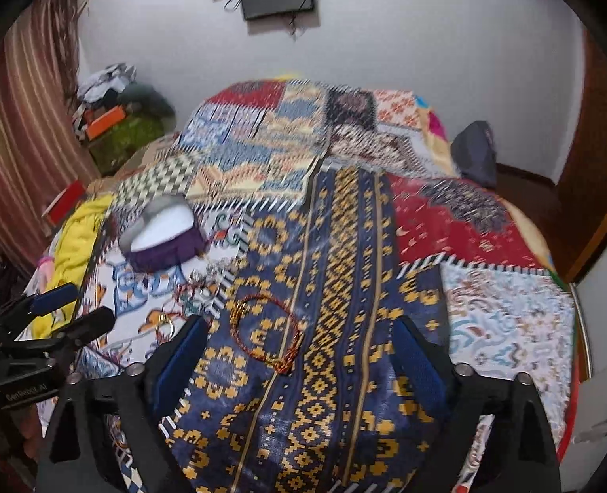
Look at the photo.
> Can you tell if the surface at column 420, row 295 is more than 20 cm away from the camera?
Nope.
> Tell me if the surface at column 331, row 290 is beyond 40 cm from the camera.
Nope.
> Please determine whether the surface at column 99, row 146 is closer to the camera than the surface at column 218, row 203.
Nope.
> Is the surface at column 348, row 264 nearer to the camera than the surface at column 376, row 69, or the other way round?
Looking at the surface at column 376, row 69 and the surface at column 348, row 264, the camera sits closer to the surface at column 348, row 264.
